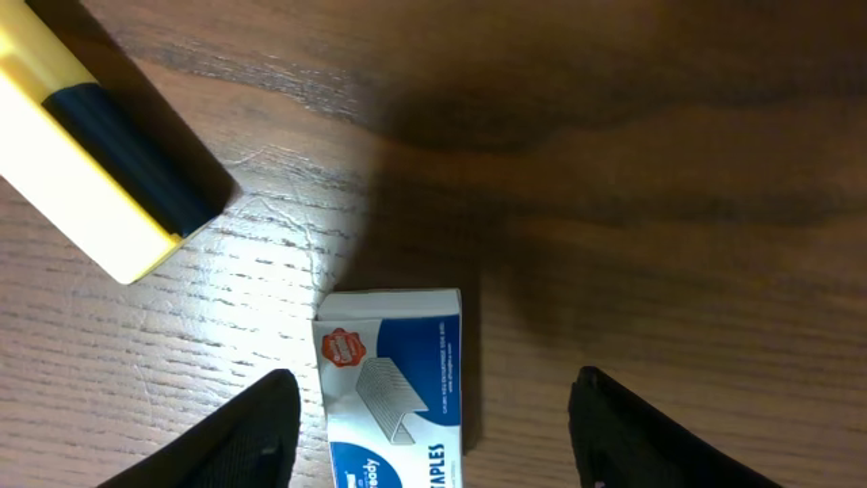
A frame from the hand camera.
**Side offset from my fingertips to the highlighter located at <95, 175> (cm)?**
Left by 6.0 cm

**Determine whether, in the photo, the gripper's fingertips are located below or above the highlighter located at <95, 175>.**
Below

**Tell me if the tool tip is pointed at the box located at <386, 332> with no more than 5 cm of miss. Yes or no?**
Yes

